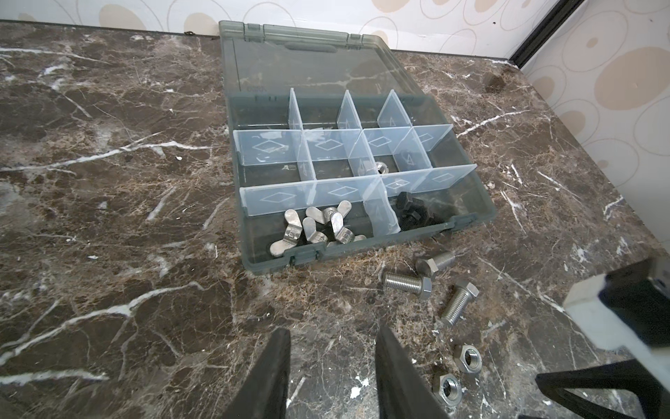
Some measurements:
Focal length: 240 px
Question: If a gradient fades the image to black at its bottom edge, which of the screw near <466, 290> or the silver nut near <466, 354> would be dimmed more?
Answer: the silver nut

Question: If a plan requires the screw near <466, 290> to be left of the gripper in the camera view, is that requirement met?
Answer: no

